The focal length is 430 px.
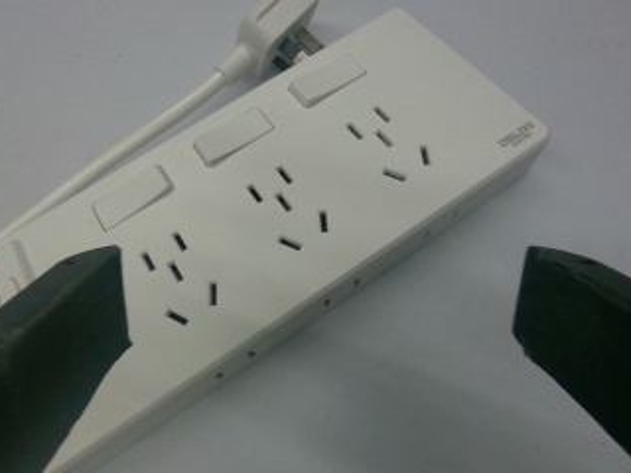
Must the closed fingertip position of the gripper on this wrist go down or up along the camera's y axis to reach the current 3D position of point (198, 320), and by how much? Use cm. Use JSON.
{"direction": "down", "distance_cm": 2.1}

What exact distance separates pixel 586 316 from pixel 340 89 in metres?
0.121

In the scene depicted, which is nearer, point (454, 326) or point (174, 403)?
point (174, 403)

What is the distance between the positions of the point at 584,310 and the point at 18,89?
0.260 metres

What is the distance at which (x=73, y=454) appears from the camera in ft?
0.393

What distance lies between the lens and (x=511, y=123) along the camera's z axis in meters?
0.160

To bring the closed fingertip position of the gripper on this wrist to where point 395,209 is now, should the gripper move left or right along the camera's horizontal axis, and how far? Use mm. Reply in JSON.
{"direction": "right", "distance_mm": 28}

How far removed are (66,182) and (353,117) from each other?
0.394 ft

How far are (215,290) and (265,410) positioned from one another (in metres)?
0.045

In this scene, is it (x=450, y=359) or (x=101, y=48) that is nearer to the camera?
(x=450, y=359)

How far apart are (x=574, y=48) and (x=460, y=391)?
0.539 ft

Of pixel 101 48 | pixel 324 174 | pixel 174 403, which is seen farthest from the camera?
pixel 101 48

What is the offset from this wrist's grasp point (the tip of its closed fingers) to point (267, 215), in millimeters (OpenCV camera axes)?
(-16, -14, 36)

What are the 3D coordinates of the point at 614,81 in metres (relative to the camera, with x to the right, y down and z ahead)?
(0.128, -0.067, 0.195)

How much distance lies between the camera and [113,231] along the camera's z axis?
0.488ft

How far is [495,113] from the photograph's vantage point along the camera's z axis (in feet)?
0.533

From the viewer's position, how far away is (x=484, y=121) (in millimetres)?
161

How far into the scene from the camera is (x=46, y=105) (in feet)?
0.678

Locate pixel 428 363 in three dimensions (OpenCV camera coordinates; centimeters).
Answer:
(3.9, 4.4, 15.1)

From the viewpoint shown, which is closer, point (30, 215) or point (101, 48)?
point (30, 215)

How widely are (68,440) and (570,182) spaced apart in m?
0.200

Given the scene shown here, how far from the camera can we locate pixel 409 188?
15.1cm

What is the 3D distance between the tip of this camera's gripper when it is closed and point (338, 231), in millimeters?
35

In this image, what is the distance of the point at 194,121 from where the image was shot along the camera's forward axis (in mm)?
198

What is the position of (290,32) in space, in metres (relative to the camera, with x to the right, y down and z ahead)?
(-0.011, -0.088, 0.183)

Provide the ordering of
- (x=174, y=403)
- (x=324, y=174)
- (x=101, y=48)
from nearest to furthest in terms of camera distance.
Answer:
(x=174, y=403)
(x=324, y=174)
(x=101, y=48)

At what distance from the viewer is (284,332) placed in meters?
0.146
